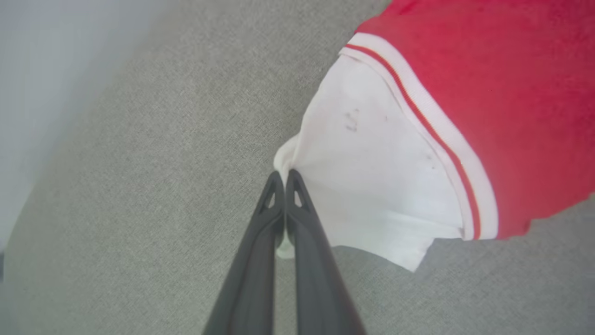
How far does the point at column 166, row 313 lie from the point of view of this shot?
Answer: I'd estimate 192mm.
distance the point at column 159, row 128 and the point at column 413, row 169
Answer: That's roughly 209mm.
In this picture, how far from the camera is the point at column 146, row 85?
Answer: Estimated at 215mm.
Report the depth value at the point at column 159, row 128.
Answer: The camera is 205mm from the point at column 159, row 128.
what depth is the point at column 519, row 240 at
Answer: It's 149mm away.
